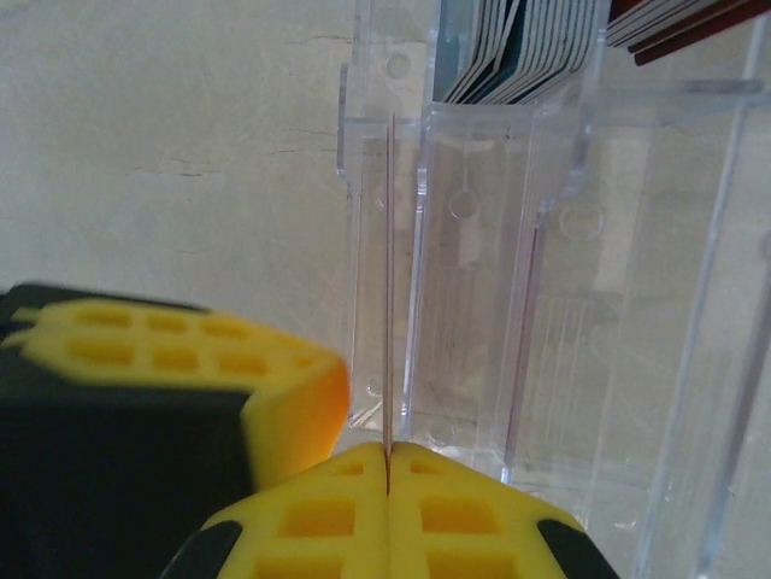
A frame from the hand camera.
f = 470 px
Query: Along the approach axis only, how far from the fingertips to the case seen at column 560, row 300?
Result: 54 mm
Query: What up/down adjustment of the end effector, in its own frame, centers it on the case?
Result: 10 mm up
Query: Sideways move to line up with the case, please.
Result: 51 mm right
